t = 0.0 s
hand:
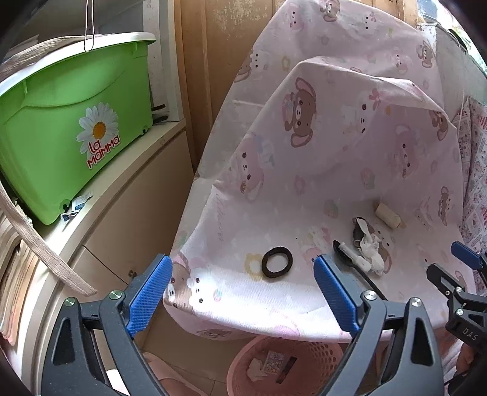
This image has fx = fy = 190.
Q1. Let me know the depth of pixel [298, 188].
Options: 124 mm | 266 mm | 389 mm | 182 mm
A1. 266 mm

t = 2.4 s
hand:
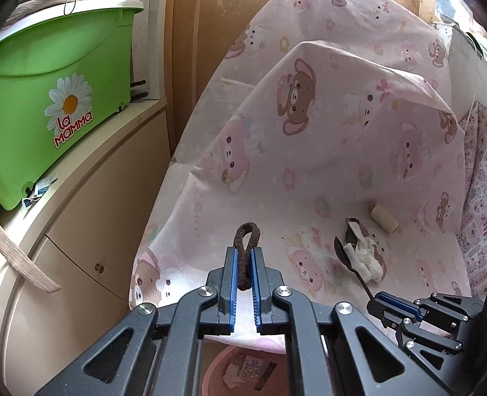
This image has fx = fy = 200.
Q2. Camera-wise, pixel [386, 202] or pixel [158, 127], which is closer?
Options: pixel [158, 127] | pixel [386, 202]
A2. pixel [386, 202]

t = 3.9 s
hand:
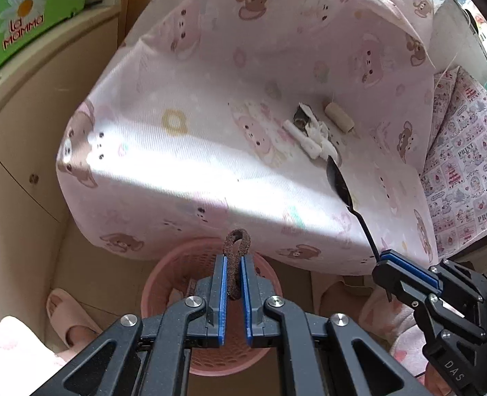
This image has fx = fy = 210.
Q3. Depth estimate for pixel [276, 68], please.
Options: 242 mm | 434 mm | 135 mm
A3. 242 mm

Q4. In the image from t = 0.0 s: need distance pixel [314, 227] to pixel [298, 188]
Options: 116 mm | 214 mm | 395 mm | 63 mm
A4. 63 mm

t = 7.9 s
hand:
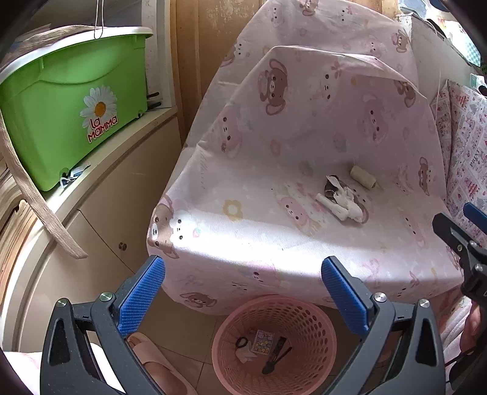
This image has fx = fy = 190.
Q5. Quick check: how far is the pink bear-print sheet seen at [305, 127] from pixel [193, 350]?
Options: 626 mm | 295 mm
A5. 626 mm

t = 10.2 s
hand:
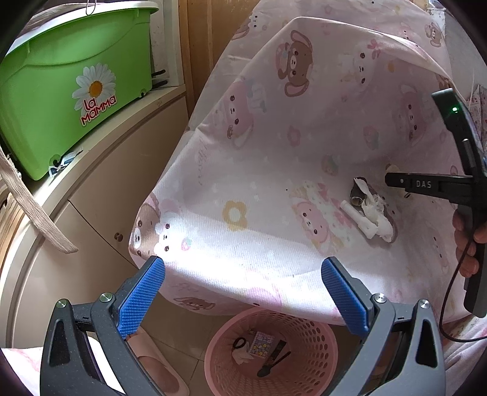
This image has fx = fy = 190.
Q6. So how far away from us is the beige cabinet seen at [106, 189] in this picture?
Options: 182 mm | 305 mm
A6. 305 mm

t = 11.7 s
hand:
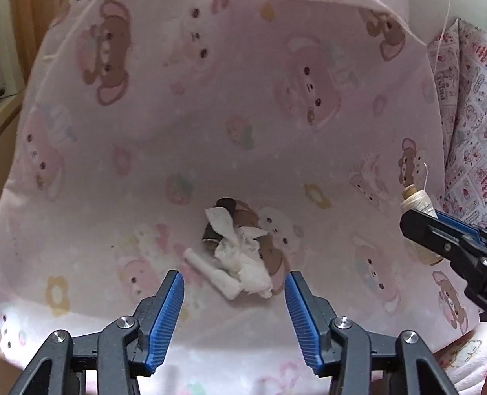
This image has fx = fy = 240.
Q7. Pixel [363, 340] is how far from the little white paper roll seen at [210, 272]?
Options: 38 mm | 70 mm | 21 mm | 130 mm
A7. 130 mm

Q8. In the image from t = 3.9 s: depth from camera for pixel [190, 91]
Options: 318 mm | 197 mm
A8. 197 mm

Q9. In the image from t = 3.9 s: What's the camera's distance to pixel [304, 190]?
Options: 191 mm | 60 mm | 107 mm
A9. 191 mm

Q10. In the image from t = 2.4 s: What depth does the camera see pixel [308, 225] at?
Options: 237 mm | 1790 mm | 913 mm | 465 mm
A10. 237 mm

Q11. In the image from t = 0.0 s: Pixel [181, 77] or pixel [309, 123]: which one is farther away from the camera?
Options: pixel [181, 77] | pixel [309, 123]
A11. pixel [181, 77]

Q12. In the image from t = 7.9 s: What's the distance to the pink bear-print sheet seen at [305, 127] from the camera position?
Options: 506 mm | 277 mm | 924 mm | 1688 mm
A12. 277 mm

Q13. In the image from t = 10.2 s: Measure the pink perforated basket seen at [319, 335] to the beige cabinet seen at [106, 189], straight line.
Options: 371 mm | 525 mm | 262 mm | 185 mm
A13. 525 mm

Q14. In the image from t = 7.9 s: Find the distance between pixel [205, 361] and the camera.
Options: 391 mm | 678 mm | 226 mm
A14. 391 mm

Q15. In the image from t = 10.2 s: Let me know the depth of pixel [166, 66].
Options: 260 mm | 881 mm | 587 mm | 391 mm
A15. 391 mm

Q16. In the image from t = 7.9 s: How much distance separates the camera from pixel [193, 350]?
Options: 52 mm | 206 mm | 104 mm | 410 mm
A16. 410 mm

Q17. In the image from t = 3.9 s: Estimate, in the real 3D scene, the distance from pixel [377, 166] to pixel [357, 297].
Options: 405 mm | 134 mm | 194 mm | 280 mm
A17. 405 mm

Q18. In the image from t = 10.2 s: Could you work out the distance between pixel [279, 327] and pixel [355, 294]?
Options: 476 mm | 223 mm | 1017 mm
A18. 476 mm

